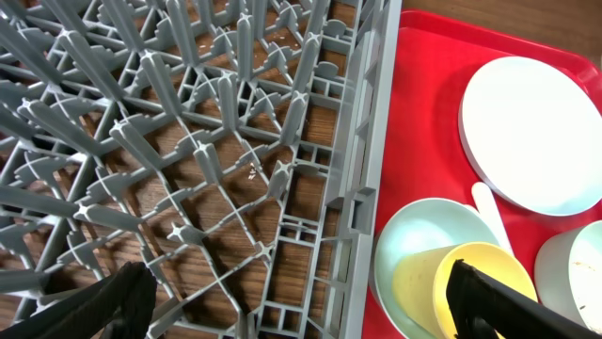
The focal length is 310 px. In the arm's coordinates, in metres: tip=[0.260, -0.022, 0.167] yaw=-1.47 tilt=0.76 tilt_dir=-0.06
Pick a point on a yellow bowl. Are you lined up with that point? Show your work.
Yellow bowl: at (424, 273)
Where the gripper would land if lowered vertically: (267, 268)
Gap right in the image ≈ 0.106 m
Gap up in the image ≈ -0.002 m
Image right, in the arm's axes = (cos(yaw), sin(yaw)) = (cos(-1.47), sin(-1.47)) = (0.101, -0.995)
Image up, in the arm's axes = (-sin(yaw), cos(yaw)) = (0.995, 0.101)
Move = gap right × image right + gap up × image up = 0.106 × (0.101, -0.995) + (-0.002) × (0.995, 0.101) = (0.009, -0.106) m
Target = tip + move = (0.260, -0.022) + (0.009, -0.106) = (0.269, -0.128) m
Distance to move = √(0.009² + (-0.106)²) = 0.106 m
Lined up (within 0.02 m)? 0.106 ≥ 0.02, so no
